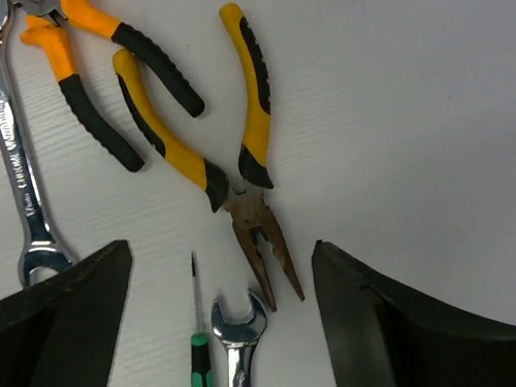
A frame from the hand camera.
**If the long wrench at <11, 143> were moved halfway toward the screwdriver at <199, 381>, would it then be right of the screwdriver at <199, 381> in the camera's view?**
no

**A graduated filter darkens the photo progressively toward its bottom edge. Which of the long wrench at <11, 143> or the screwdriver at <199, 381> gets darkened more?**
the screwdriver

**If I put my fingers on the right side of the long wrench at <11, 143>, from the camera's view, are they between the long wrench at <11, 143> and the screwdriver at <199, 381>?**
yes

